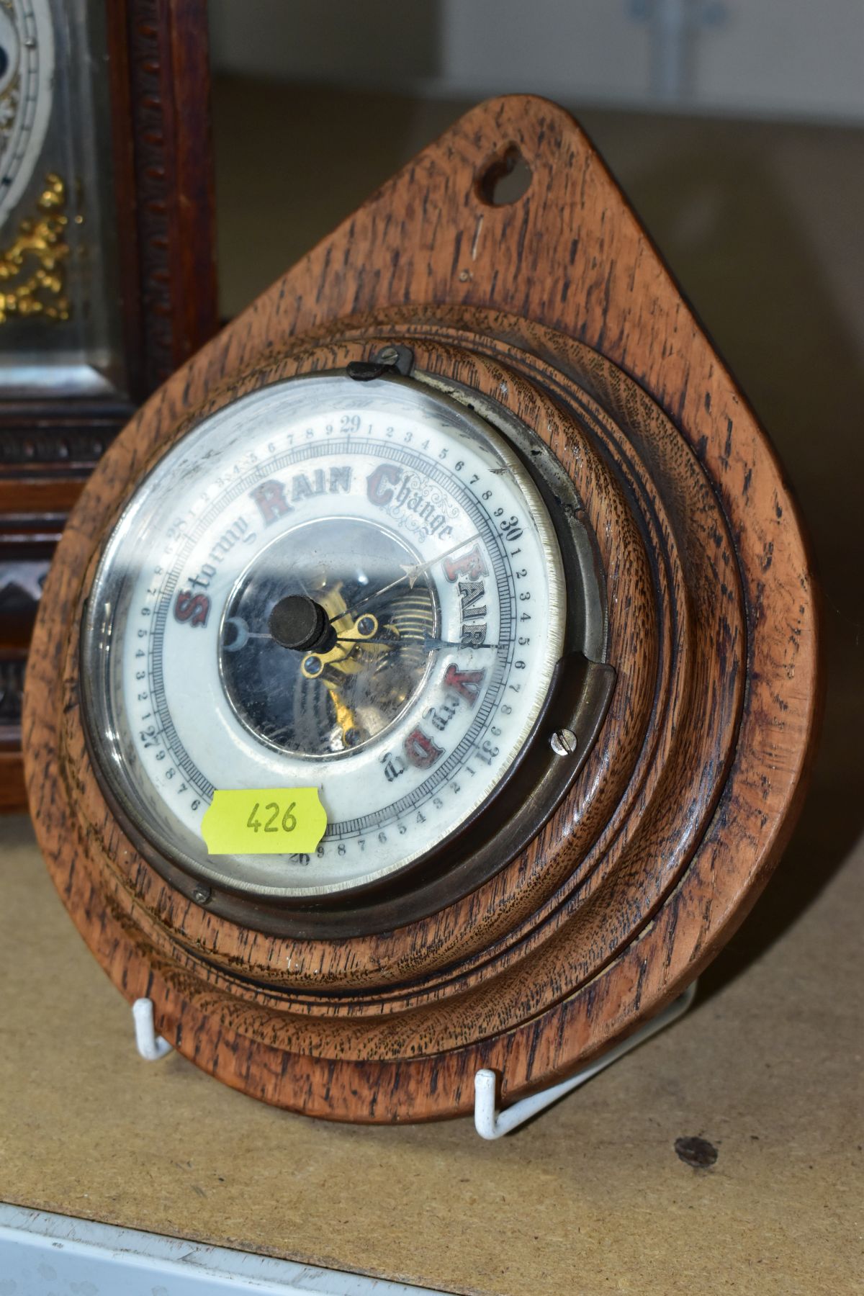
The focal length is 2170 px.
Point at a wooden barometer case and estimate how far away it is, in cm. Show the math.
Position in the image: (429, 649)
Edge pixels: (304, 1108), (569, 121)
Size in pixels = √((569 - 304)² + (1108 - 121)²) = 1022 px
Physical size ≈ 21.9 cm
Distance from the camera = focal length × physical size / size in pixels = 2170 × 21.9 / 1022 = 46.5 cm
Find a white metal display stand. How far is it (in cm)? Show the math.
Position in the image: (482, 1078)
Edge pixels: (140, 1051), (669, 1024)
Size in pixels = √((669 - 140)² + (1051 - 1024)²) = 530 px
Physical size ≈ 11.8 cm
Distance from the camera = focal length × physical size / size in pixels = 2170 × 11.8 / 530 = 48.3 cm
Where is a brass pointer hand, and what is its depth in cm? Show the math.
Position in the image: (407, 577)
Edge pixels: (330, 621), (479, 533)
Size in pixels = √((479 - 330)² + (621 - 533)²) = 173 px
Physical size ≈ 3.7 cm
Distance from the camera = focal length × physical size / size in pixels = 2170 × 3.7 / 173 = 46.4 cm
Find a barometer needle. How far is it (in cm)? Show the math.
Position in the image: (413, 643)
Edge pixels: (337, 639), (499, 646)
Size in pixels = √((499 - 337)² + (646 - 639)²) = 162 px
Physical size ≈ 3.4 cm
Distance from the camera = focal length × physical size / size in pixels = 2170 × 3.4 / 162 = 45.5 cm
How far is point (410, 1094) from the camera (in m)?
0.470
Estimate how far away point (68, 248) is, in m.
0.609
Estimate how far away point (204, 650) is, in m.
0.481
